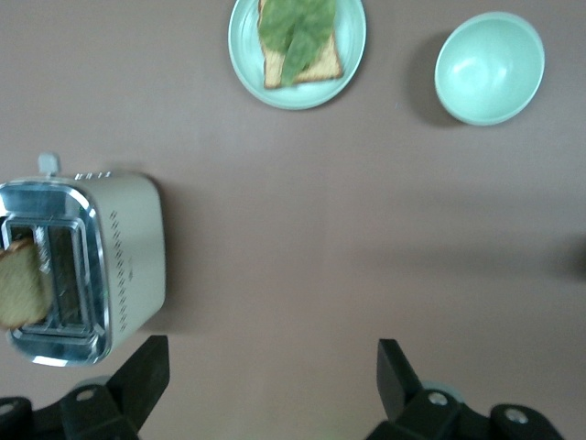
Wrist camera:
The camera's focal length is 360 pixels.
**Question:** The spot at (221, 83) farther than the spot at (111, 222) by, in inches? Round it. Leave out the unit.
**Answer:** 4

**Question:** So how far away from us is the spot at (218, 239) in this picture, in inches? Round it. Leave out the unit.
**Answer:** 24

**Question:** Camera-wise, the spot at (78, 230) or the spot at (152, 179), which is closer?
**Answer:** spot at (78, 230)

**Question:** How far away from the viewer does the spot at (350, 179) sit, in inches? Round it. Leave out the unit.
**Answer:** 22

